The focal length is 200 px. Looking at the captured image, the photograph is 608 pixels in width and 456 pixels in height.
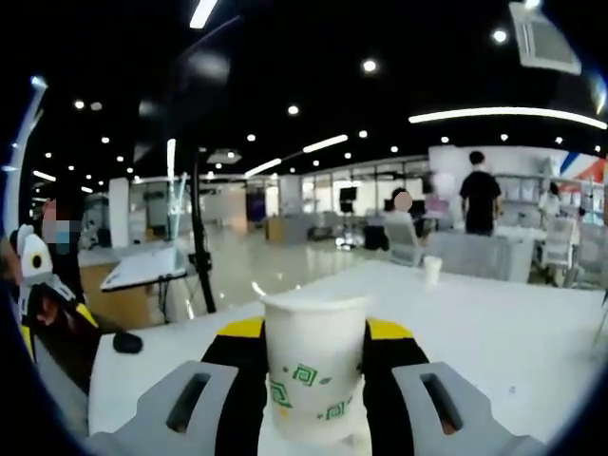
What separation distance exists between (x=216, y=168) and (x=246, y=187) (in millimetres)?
1316

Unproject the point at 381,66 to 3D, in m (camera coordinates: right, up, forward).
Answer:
(0.943, 2.260, 1.985)

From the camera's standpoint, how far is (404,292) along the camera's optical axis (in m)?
0.666

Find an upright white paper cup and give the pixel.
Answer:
(313, 366)

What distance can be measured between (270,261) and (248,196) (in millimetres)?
3168

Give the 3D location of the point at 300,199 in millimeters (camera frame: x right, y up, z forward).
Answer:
(-400, 1046, 6576)

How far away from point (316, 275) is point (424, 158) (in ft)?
15.731

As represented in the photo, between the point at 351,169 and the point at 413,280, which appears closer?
the point at 413,280

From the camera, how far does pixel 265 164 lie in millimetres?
6223

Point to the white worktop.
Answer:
(494,332)

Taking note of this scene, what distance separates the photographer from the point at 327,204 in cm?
664.1

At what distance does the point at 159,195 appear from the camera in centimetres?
578.1

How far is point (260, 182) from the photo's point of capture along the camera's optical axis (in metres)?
6.642

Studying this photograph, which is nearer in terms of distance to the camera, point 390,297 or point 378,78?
point 390,297

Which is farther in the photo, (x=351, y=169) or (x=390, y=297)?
(x=351, y=169)

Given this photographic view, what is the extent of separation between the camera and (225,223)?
21.598ft

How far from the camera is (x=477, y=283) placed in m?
0.628

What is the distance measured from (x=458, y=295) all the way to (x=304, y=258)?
4.171 meters

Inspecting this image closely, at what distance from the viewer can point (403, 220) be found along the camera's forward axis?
2123mm
